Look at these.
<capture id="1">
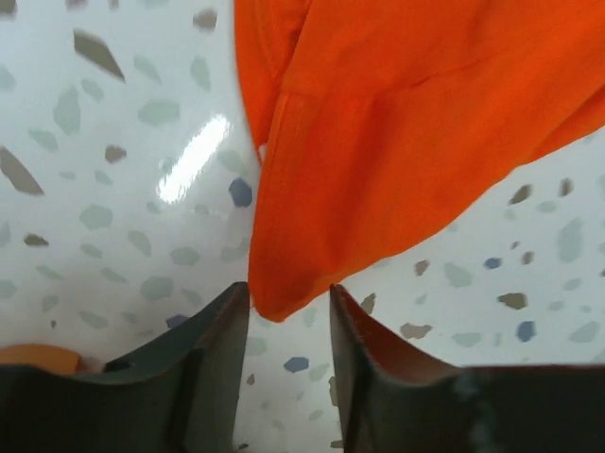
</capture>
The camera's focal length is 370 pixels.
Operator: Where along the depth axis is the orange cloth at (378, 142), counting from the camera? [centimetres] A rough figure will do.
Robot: approximately 17 cm
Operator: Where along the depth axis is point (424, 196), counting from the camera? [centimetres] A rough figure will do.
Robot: approximately 18 cm
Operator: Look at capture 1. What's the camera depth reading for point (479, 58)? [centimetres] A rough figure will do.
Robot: approximately 17 cm
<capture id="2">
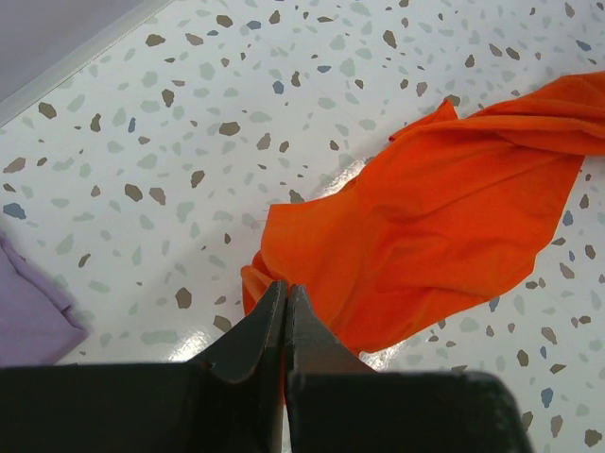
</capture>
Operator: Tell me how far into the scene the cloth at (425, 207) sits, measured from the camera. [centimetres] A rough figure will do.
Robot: approximately 35 cm
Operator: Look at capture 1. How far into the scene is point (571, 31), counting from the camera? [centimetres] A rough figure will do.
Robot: approximately 17 cm
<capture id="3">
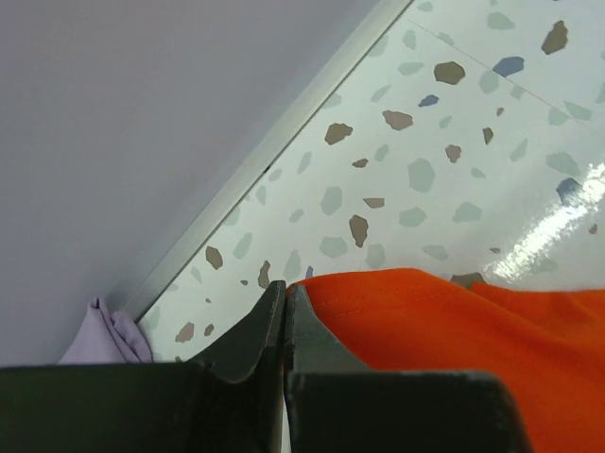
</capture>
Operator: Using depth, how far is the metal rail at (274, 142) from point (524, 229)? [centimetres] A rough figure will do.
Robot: approximately 18 cm
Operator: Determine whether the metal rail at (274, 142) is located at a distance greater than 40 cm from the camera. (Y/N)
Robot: N
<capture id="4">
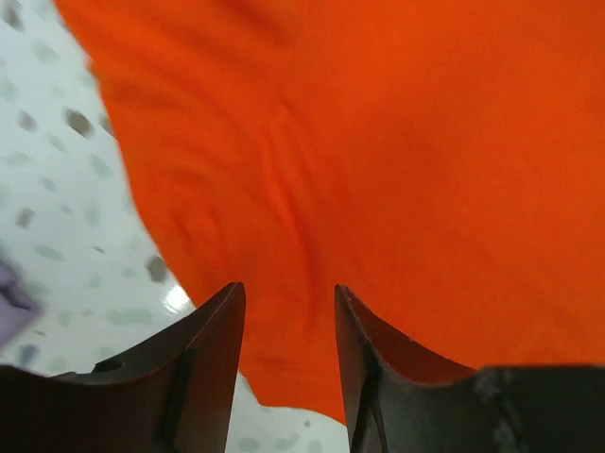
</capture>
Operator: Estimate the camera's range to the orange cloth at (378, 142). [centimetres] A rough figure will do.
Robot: approximately 25 cm
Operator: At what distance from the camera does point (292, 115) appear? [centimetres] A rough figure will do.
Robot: approximately 25 cm
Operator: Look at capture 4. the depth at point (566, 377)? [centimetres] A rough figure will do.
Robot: approximately 3 cm
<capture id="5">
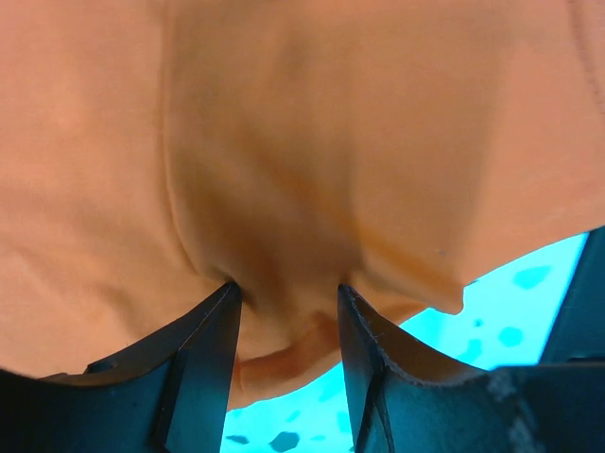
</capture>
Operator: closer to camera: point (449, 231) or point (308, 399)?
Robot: point (449, 231)
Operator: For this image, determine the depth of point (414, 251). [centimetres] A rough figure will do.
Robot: approximately 14 cm
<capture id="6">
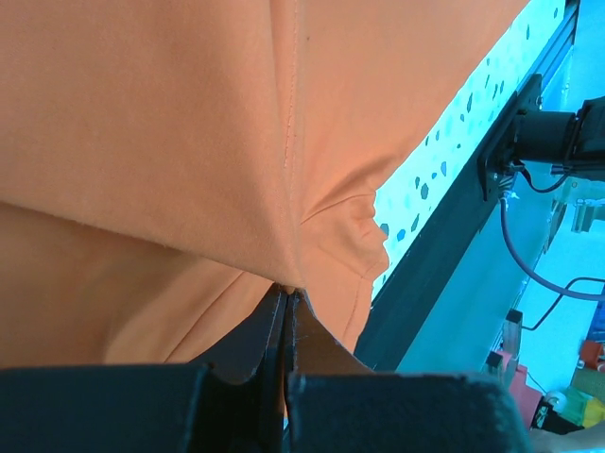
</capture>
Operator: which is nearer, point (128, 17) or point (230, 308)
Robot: point (128, 17)
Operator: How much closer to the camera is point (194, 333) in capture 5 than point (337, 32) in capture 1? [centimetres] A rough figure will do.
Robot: 7 cm
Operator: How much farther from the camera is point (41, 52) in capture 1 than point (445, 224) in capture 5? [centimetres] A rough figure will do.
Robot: 3 cm
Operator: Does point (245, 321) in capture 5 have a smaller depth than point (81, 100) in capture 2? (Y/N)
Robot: Y
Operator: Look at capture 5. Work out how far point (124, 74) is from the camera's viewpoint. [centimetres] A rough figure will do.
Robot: approximately 11 cm
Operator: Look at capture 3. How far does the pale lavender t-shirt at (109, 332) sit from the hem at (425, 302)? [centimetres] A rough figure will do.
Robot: approximately 23 cm
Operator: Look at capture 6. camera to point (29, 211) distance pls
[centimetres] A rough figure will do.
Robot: approximately 12 cm
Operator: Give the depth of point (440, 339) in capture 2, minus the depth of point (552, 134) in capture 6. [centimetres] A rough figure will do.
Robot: -7 cm
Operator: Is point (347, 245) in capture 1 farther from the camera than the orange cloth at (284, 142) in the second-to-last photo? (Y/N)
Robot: Y
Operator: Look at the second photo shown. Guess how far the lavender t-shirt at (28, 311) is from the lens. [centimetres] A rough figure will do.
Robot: approximately 30 cm
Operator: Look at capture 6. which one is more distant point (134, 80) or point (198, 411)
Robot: point (134, 80)
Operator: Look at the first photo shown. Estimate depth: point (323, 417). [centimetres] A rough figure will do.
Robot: approximately 25 cm
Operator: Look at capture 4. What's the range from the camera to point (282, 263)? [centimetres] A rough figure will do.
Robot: approximately 26 cm
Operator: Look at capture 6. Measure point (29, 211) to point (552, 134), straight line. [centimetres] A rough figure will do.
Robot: approximately 50 cm
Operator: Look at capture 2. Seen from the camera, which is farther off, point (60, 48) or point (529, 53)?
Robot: point (529, 53)
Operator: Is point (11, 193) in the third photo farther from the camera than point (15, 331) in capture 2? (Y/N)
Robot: N
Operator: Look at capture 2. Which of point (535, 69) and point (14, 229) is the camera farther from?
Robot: point (535, 69)
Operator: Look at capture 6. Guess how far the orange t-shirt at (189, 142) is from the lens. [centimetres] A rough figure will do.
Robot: approximately 11 cm
